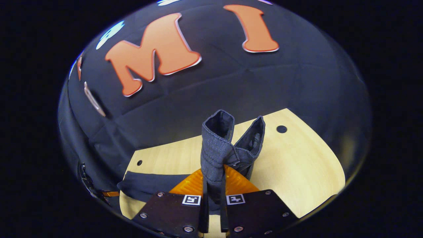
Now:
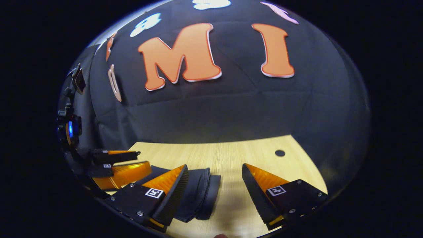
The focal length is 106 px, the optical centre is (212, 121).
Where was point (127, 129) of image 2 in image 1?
[121, 141]
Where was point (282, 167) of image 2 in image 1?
[288, 144]
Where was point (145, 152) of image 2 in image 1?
[146, 159]
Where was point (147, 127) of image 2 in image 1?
[140, 134]
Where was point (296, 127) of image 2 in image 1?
[291, 99]
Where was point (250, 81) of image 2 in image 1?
[234, 61]
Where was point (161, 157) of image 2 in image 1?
[163, 160]
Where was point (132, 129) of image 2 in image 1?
[126, 139]
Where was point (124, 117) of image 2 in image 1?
[114, 130]
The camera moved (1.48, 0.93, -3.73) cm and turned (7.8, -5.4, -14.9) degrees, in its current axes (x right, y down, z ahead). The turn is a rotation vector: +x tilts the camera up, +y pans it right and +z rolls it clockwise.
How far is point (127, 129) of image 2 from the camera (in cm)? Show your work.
Match in image 1: (121, 141)
Lens distortion: too large to triangulate
Estimated depth ≈ 65.6 cm
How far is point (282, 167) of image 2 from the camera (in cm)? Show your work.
Match in image 1: (288, 144)
Lens distortion: too large to triangulate
Estimated depth ≈ 31.8 cm
